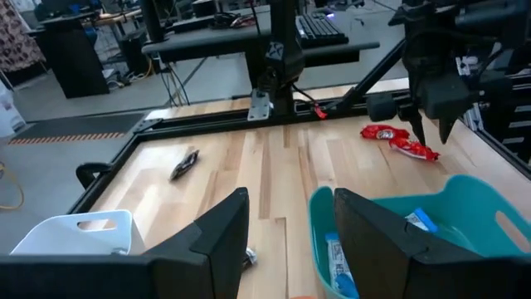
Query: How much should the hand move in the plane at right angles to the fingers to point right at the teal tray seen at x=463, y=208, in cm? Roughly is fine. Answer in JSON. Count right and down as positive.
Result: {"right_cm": 22, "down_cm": 12}
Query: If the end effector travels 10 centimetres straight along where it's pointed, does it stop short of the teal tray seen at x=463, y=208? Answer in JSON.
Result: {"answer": true}
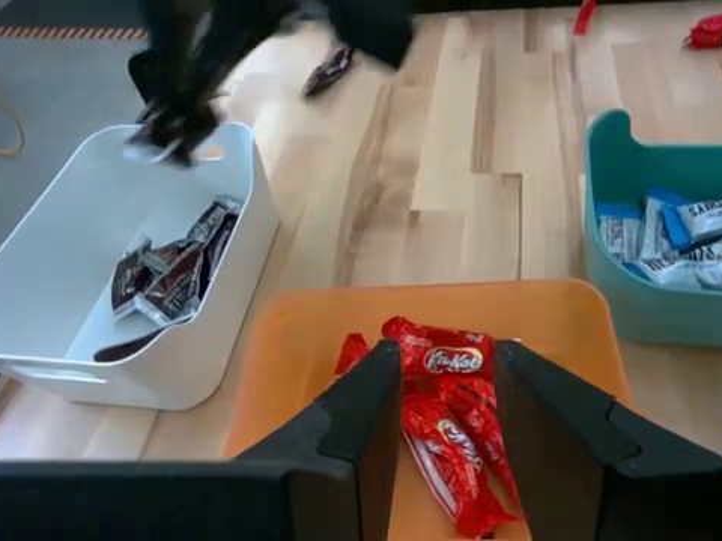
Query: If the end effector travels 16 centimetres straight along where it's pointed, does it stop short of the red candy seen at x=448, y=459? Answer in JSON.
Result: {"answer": false}
